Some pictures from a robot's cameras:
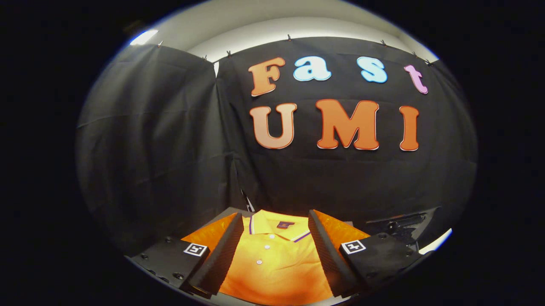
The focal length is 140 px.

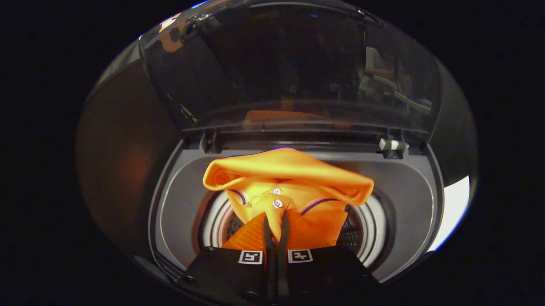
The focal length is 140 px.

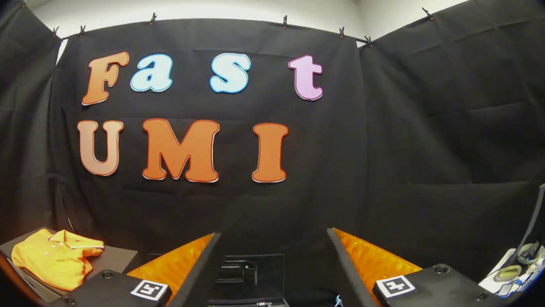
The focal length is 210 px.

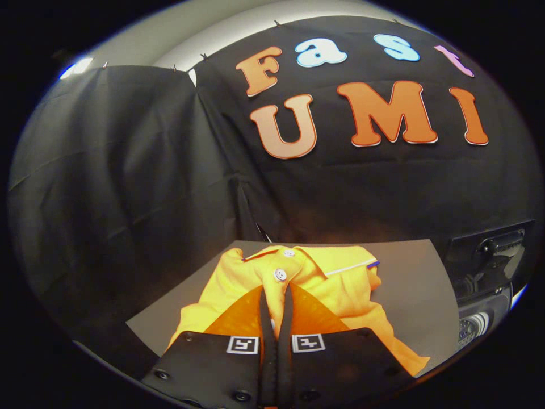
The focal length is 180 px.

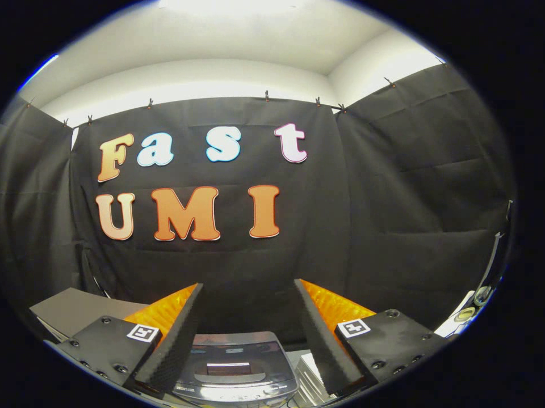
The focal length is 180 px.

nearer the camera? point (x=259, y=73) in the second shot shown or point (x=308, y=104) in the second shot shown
point (x=259, y=73) in the second shot shown

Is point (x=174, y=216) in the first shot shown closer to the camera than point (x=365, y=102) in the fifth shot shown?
yes

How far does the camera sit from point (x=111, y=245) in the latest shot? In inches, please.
30.9 inches

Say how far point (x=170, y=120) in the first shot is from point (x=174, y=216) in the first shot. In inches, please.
25.2 inches

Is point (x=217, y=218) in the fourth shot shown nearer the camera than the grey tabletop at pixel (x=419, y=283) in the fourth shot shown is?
no

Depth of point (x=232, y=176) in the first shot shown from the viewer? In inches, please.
39.8 inches

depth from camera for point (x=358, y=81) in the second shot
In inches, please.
5.0 inches

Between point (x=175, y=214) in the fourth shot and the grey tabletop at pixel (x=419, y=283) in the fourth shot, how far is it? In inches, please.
32.7 inches

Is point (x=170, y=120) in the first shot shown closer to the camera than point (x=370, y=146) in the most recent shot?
yes

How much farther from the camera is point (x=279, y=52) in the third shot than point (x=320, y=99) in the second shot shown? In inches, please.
36.5 inches

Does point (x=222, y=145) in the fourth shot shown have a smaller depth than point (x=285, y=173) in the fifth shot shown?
yes

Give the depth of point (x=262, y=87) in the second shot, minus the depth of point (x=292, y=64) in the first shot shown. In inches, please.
-22.3 inches

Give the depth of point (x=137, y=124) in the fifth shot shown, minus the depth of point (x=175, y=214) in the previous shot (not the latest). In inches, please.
6.0 inches

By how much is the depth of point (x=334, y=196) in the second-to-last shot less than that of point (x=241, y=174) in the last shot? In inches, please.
6.8 inches

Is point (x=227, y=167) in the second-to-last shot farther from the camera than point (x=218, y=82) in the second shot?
yes

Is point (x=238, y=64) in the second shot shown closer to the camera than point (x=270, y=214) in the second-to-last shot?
yes

